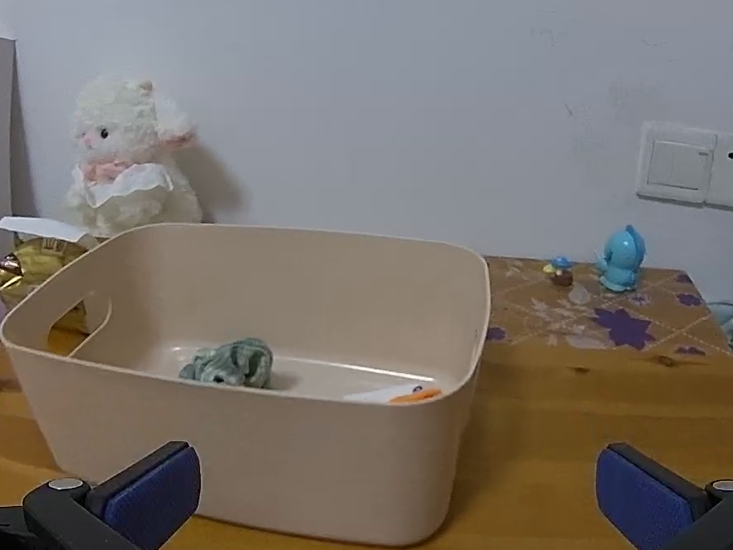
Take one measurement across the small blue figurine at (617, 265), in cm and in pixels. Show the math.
True size ≈ 7.3 cm
Edge pixels: (610, 289), (631, 226)
Size in the image = √((631 - 610)² + (289 - 226)²) = 66 px
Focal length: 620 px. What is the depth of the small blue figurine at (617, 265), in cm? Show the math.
Depth = focal length × true size / size in the image = 620 × 7.3 / 66 = 68.6 cm
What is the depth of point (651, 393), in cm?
49.1
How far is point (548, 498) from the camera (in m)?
0.388
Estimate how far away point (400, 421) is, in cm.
28.3
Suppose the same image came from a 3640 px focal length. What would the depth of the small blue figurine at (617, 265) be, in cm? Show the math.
Depth = focal length × true size / size in the image = 3640 × 7.3 / 66 = 402.6 cm
